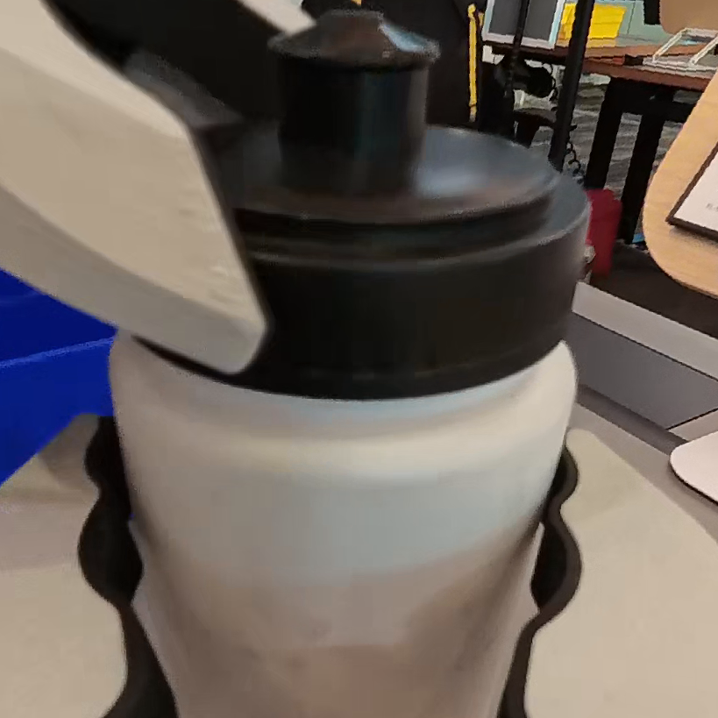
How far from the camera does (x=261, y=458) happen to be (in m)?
0.086

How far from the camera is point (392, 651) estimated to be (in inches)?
3.96

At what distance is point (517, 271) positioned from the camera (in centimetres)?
8.5

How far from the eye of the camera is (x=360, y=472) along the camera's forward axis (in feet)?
0.281

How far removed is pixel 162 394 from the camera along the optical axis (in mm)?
91

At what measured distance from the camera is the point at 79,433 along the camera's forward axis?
115mm

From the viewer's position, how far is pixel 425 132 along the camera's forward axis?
10.9 cm
